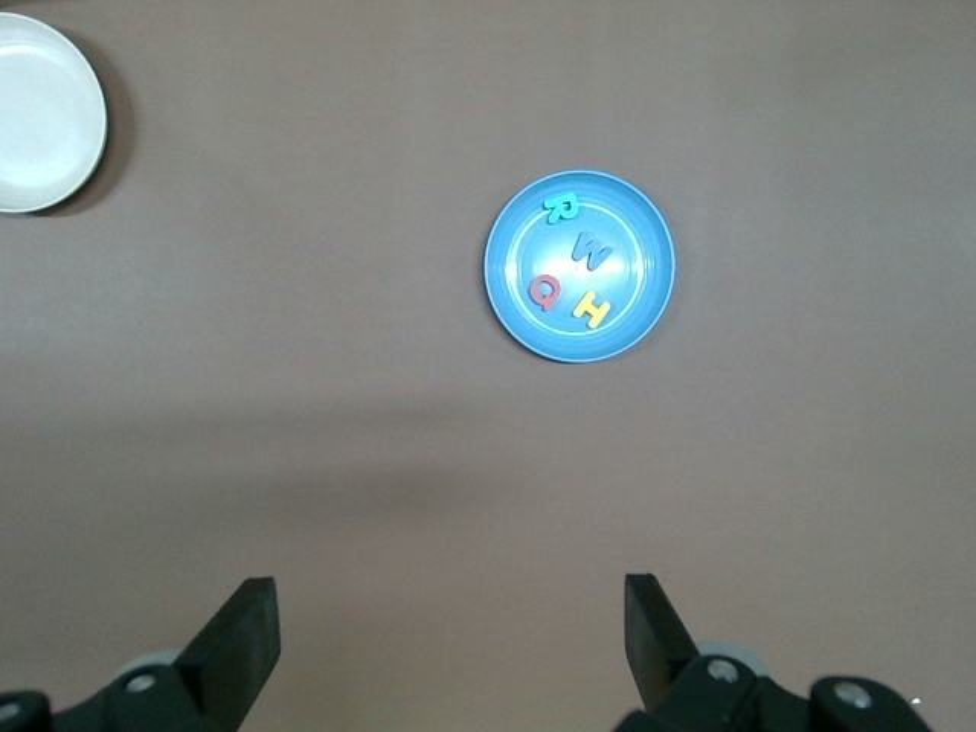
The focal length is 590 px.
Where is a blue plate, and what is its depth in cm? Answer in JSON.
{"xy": [638, 298], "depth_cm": 62.6}
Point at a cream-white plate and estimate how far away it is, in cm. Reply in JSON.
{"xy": [31, 113], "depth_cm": 62.0}
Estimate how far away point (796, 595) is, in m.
0.662
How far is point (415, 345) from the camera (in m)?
0.642
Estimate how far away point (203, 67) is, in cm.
61.9
